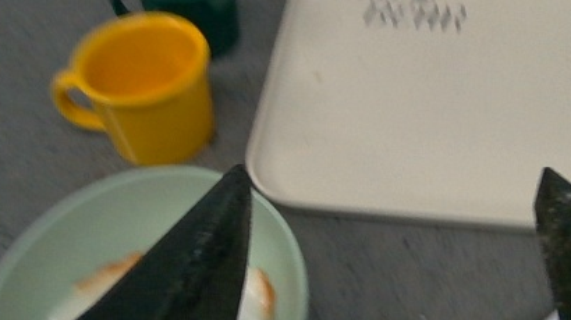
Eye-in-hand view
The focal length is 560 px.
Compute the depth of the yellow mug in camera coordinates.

Somewhere near 14.0 in.

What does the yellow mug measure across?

It's about 3.8 in across.

